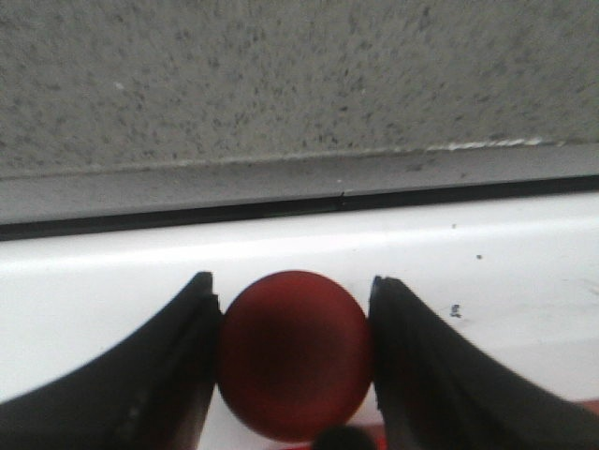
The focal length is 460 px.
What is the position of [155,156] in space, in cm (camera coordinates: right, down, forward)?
(-5.7, -1.9, 18.2)

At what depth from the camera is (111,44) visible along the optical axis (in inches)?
7.70

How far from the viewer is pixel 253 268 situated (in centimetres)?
26.5

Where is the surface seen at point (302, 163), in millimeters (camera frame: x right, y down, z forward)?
(1, -17, 190)

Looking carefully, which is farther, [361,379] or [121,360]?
[361,379]

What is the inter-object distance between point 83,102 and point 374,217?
0.17m

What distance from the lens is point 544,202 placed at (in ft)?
0.94

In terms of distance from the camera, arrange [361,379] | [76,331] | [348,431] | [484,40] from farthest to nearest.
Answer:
[76,331], [484,40], [361,379], [348,431]

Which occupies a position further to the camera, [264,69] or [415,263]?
[415,263]

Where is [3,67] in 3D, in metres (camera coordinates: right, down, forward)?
(-0.122, -0.056, 0.190)

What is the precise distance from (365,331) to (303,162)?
0.09 m

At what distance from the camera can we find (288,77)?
19.5 cm

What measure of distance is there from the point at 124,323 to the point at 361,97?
17.3cm

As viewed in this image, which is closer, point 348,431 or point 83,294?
point 348,431

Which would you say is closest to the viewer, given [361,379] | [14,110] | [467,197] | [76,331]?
[361,379]

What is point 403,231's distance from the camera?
27.7cm

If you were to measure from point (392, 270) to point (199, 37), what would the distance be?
162 mm

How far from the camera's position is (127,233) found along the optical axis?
267 mm

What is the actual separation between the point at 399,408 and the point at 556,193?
0.24m

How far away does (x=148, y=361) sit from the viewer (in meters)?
0.08

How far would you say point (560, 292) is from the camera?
26.7 cm

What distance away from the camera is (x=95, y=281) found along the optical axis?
0.26 metres

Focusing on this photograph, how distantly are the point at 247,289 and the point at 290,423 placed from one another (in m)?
0.03
